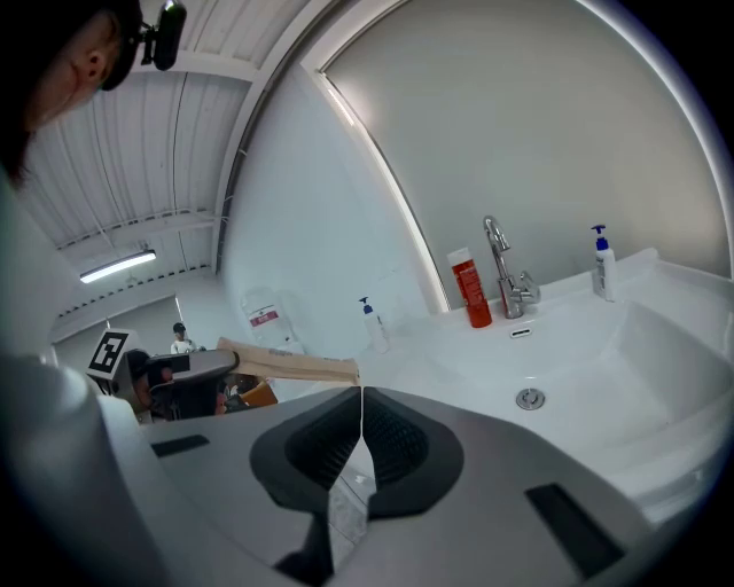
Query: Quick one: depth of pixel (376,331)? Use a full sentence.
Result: Measured from the camera, pixel (376,331) is 57.6 centimeters away.
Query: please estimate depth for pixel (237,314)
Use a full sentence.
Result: Seen from the camera, pixel (237,314) lies at a depth of 236.3 centimeters.
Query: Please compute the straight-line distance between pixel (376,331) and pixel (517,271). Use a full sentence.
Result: The direct distance between pixel (376,331) and pixel (517,271) works out to 54.6 centimeters.
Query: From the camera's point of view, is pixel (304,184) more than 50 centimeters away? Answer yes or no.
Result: Yes.
